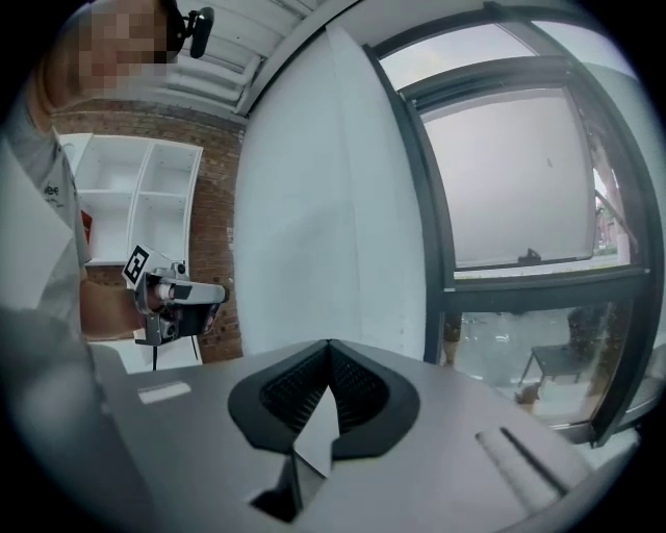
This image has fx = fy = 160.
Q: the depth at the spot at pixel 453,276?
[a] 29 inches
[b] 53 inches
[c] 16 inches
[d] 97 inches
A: [c] 16 inches
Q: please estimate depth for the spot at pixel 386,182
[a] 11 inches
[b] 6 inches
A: [a] 11 inches
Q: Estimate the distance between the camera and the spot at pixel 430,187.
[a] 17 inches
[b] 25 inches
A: [a] 17 inches
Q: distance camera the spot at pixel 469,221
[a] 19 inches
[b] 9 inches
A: [a] 19 inches
